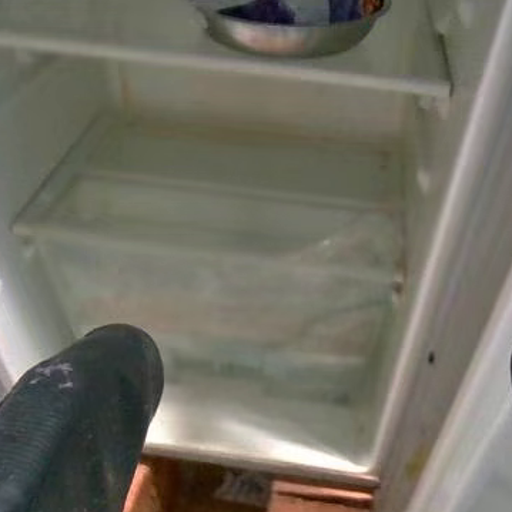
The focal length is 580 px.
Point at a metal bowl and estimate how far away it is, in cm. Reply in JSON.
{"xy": [248, 36], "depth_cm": 41.6}
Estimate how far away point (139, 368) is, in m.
0.09
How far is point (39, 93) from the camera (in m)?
0.56
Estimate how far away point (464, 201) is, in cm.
38.9
